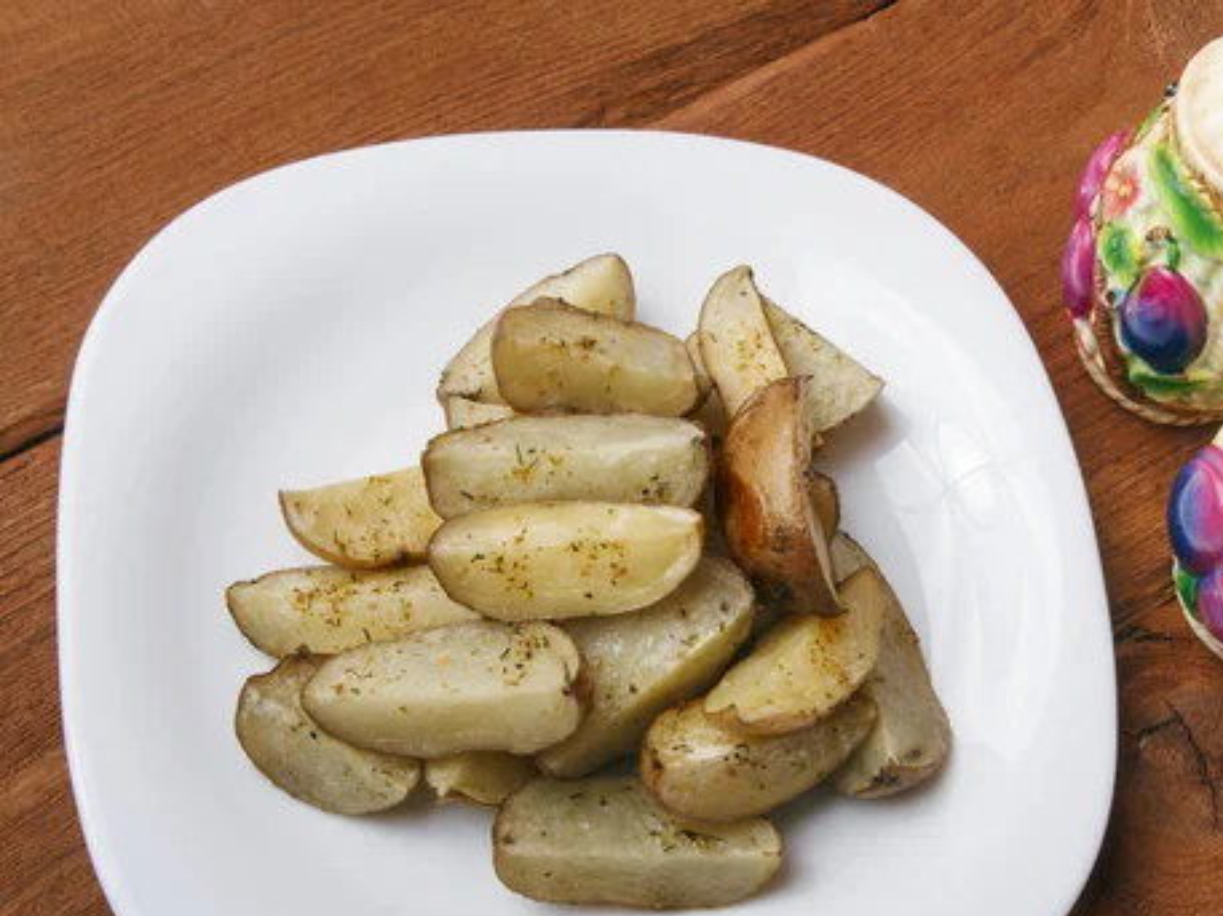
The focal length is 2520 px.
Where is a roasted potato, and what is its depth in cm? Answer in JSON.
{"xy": [624, 847], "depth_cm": 53.4}
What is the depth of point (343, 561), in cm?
56.3
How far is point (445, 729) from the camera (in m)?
0.53
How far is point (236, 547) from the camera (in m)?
0.59
